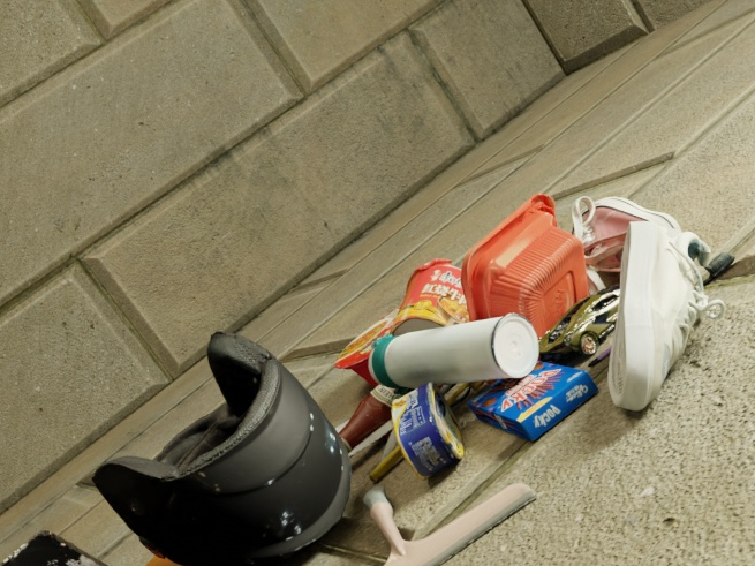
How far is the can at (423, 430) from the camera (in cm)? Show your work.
Opposite edges: (407, 393), (446, 468)
Actual size across the line of sight ≈ 9.0 cm
Size in pixels = √((446 - 407)² + (468 - 393)²) = 85 px
Focal length ≈ 1060 px
Depth = focal length × actual size / size in pixels = 1060 × 9.0 / 85 = 112.2 cm
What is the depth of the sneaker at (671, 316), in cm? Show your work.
Opposite edges: (659, 222), (634, 411)
Actual size across the line of sight ≈ 17.6 cm
Size in pixels = √((659 - 634)² + (411 - 222)²) = 191 px
Depth = focal length × actual size / size in pixels = 1060 × 17.6 / 191 = 97.7 cm
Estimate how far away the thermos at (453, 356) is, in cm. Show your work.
Opposite edges: (368, 362), (539, 344)
Actual size across the line of sight ≈ 19.1 cm
Size in pixels = √((539 - 368)² + (362 - 344)²) = 172 px
Depth = focal length × actual size / size in pixels = 1060 × 19.1 / 172 = 117.7 cm
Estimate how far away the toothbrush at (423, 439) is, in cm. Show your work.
Opposite edges: (426, 385), (426, 478)
Actual size across the line of sight ≈ 10.8 cm
Size in pixels = 478 - 385 = 93 px
Depth = focal length × actual size / size in pixels = 1060 × 10.8 / 93 = 123.1 cm
